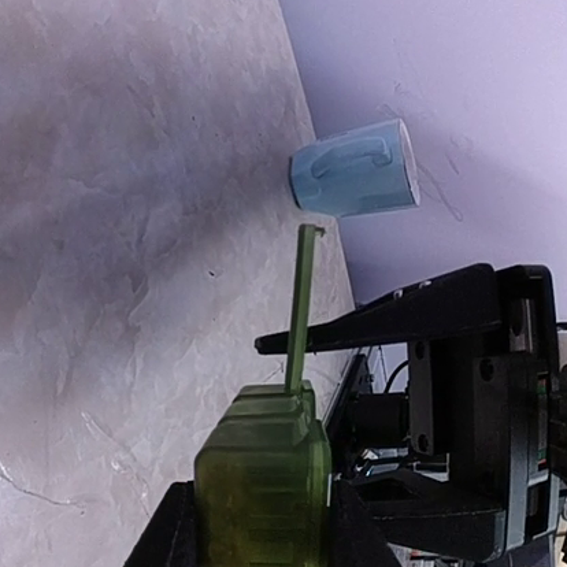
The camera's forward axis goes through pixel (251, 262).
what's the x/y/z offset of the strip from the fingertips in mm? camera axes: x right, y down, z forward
[0, -13, -19]

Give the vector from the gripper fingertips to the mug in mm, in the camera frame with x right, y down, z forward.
[86, -131, 311]

